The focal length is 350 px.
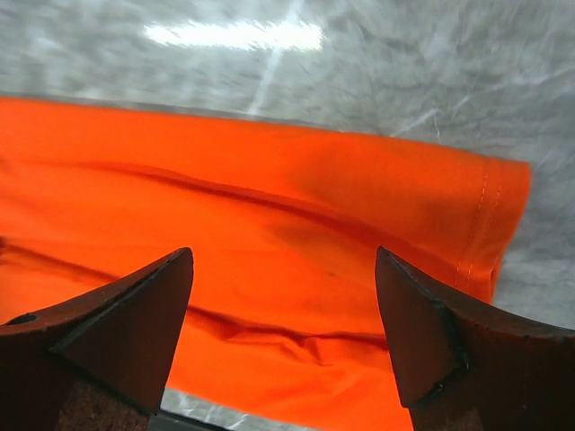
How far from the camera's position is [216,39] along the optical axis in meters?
0.19

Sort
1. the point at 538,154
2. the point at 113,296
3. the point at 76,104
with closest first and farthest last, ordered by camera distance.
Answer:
the point at 113,296 → the point at 538,154 → the point at 76,104

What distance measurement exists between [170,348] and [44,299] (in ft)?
0.77

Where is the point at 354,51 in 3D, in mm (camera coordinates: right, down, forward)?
(29, -79, 171)

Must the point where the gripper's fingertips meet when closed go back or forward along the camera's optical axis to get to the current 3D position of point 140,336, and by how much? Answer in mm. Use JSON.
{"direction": "back", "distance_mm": 49}

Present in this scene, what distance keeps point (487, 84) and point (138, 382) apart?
0.595 ft

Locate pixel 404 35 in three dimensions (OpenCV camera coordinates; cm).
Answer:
(5.1, -8.3, 16.3)

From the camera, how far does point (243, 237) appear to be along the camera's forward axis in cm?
21.1

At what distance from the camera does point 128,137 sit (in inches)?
8.13

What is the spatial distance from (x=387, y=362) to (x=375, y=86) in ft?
0.52

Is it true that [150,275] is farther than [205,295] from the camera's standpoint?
No

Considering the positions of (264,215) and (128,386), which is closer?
(128,386)

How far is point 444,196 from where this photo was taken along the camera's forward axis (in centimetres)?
17.0

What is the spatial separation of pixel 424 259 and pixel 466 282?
0.96 inches

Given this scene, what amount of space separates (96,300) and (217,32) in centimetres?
15.1

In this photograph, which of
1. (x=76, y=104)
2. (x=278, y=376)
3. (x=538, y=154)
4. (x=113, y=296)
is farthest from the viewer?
(x=278, y=376)

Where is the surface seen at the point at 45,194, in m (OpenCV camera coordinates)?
(-0.168, -0.013, 0.235)

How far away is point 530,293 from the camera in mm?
188

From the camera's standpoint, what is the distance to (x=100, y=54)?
0.677 feet

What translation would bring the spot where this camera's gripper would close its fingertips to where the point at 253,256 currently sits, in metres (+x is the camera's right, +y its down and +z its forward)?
(-0.020, 0.008, 0.071)

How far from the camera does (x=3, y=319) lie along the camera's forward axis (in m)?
0.32

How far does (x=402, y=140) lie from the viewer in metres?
0.18

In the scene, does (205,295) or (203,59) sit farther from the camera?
(205,295)

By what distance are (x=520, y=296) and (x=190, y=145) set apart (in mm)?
200

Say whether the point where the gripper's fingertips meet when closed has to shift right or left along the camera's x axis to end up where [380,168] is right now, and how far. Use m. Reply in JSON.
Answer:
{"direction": "right", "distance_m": 0.048}

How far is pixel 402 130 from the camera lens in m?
0.18

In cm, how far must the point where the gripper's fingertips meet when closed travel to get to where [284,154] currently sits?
6.2
